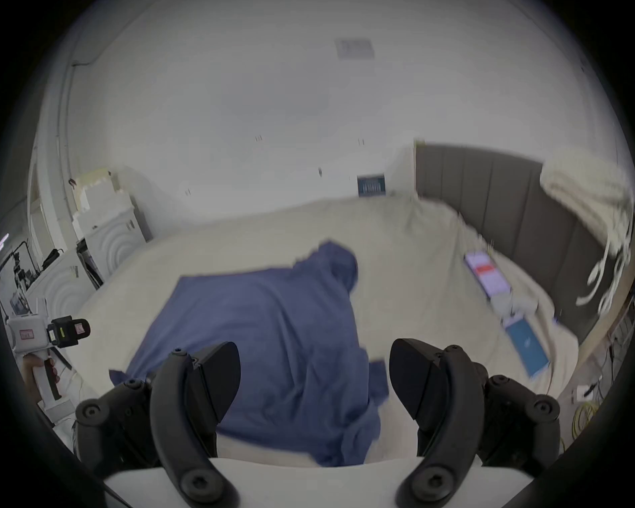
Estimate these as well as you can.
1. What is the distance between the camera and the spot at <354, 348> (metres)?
That's 0.306 m.
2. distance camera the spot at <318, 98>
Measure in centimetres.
86.7 cm, roughly.
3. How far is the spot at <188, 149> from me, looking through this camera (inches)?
That's 39.2 in.
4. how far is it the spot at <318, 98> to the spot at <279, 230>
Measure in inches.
Best guess: 32.4 in.
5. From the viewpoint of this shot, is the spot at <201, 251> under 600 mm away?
no
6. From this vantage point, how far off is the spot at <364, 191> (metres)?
Approximately 1.150 m.
